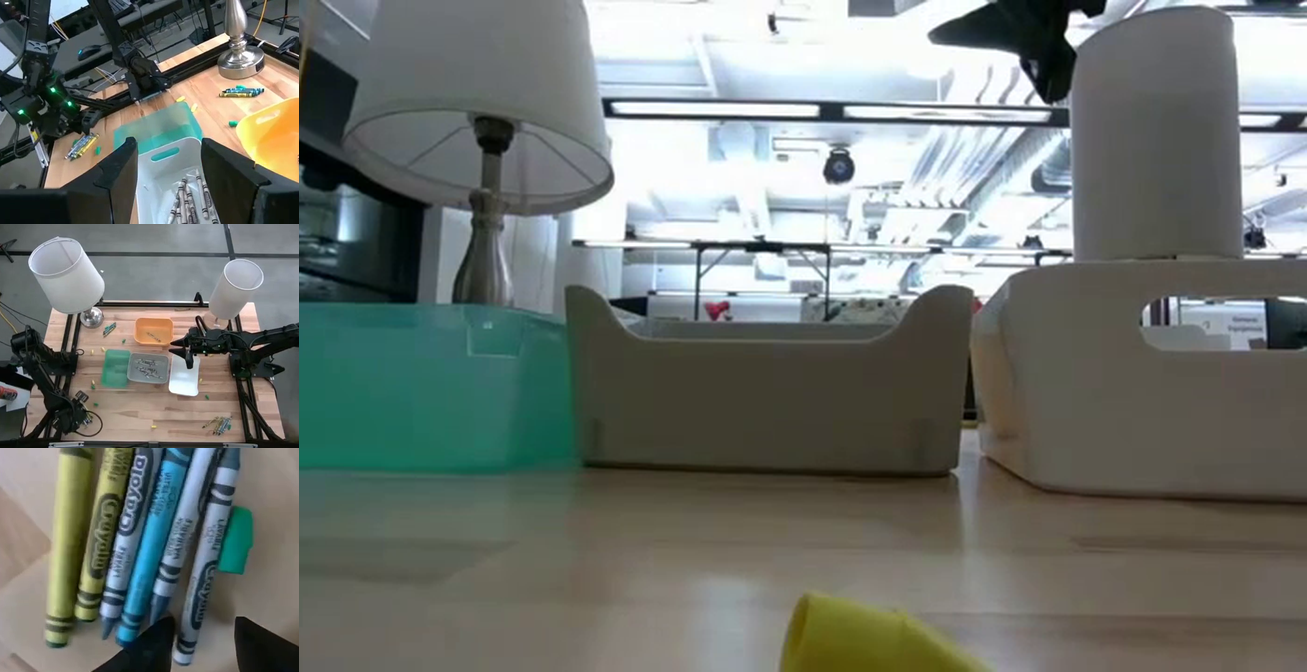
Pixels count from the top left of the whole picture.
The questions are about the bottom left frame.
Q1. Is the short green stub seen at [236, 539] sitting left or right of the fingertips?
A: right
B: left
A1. A: right

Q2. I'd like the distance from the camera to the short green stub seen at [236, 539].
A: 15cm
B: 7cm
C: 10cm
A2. C: 10cm

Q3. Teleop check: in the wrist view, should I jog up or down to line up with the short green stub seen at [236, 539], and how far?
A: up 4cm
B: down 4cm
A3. A: up 4cm

